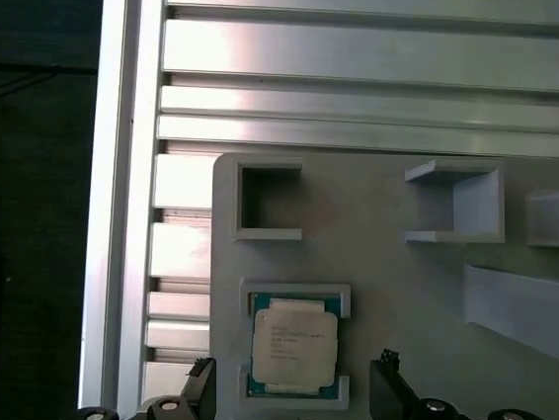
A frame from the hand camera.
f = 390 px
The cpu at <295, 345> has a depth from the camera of 199 mm.
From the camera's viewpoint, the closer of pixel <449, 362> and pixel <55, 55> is pixel <449, 362>.
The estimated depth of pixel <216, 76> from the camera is 229 mm.
